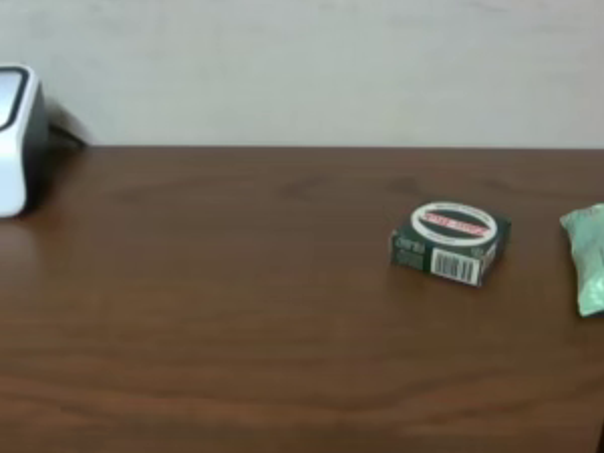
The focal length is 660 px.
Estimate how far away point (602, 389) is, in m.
0.341
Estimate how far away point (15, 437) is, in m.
0.322
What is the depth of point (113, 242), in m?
0.481
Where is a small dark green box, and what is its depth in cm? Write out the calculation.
Pixel: (451, 238)
Opposite edges: (398, 225), (499, 253)
Apparent span = √((499 - 398)² + (253 - 225)²) = 105 px
Physical span ≈ 6.7 cm
Depth = focal length · physical span / apparent span = 660 · 6.7 / 105 = 42.1 cm
